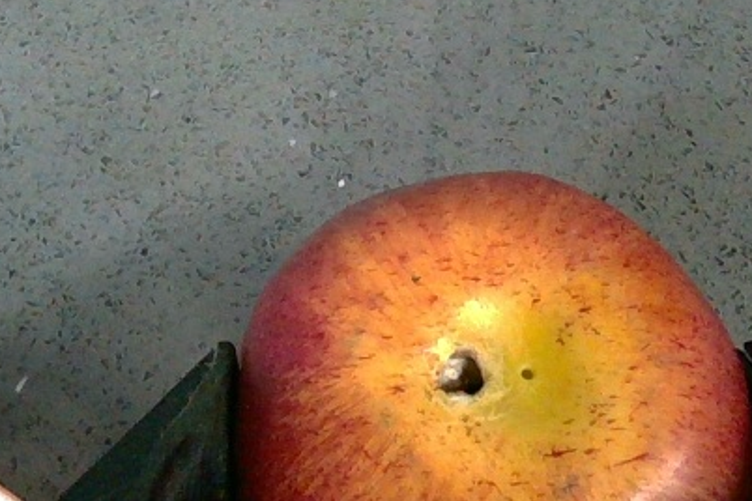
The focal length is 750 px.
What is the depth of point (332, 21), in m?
0.267
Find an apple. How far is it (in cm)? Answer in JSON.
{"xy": [494, 436], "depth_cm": 8.0}
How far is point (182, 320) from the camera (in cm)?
21.1
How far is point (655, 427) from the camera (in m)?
0.081
